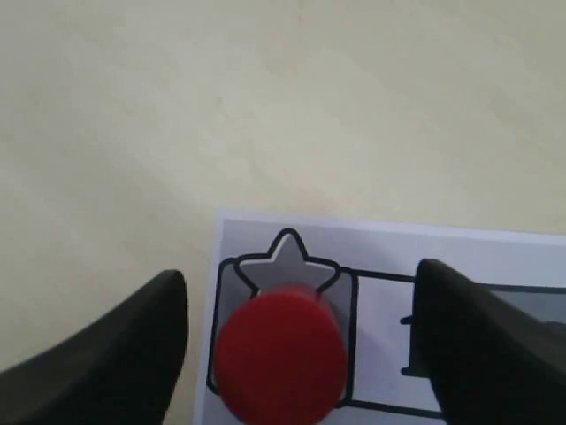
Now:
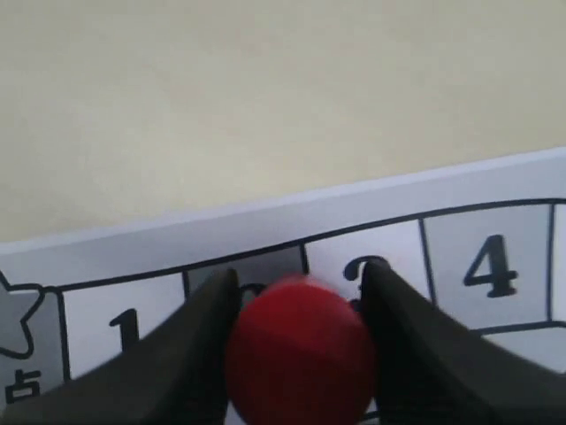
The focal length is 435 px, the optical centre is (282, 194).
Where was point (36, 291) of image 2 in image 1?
[333, 268]
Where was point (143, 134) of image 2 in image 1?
[465, 137]
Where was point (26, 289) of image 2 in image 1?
[322, 264]
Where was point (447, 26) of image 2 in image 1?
out of view
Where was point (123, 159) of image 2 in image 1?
[439, 159]
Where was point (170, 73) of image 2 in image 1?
[503, 81]
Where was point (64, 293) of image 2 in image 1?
[359, 277]
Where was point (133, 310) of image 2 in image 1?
hidden
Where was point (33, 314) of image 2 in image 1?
[328, 288]
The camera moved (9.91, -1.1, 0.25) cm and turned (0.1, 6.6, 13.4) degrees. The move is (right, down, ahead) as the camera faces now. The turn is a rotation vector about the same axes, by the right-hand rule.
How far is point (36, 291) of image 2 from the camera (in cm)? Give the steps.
In image 1: (333, 268)
Lens distortion: small
Without the rotation = (333, 268) rotated by (-0.1, -6.6, -13.4) degrees = (299, 260)
Disparity in x = 299 − 36 = 263 px
Pixels from centre = 299 − 282 = 17 px
Depth = (focal length × move right − pixels from centre × move ahead) / disparity = (435 × 9.91 − 17 × 0.25) / 263 = (4310.85 − 4.25) / 263 = 4306.6 / 263 = 16.4 cm
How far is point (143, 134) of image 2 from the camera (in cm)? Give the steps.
In image 1: (465, 137)
Lens distortion: small
Without the rotation = (465, 137) rotated by (-0.1, -6.6, -13.4) degrees = (392, 106)
Disparity in x = 392 − 143 = 249 px
Pixels from centre = 392 − 282 = 110 px
Depth = (focal length × move right − pixels from centre × move ahead) / disparity = (435 × 9.91 − 110 × 0.25) / 249 = (4310.85 − 27.5) / 249 = 4283.35 / 249 = 17.2 cm
